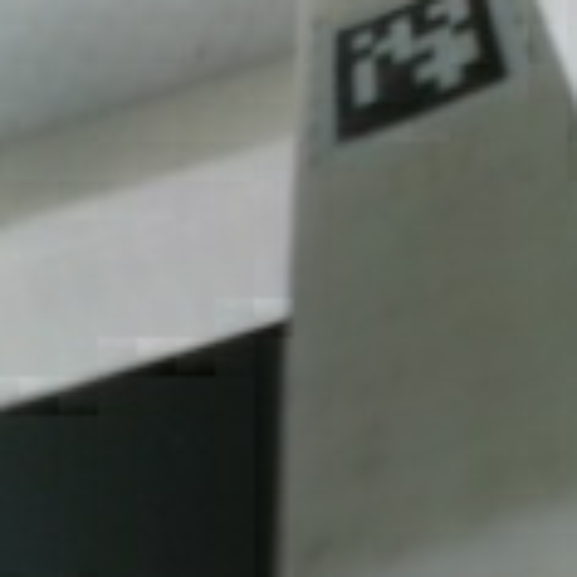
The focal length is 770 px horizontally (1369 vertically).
Which is further off, point 437,158 or point 266,374?
Answer: It's point 266,374.
I'm wondering how far point 256,471 is from point 447,281.
Answer: I get 17.8 centimeters.
Range to point 85,471?
Answer: It's about 24.3 centimeters away.
does point 447,281 exceed 16 centimeters in distance from the camera
Answer: No.
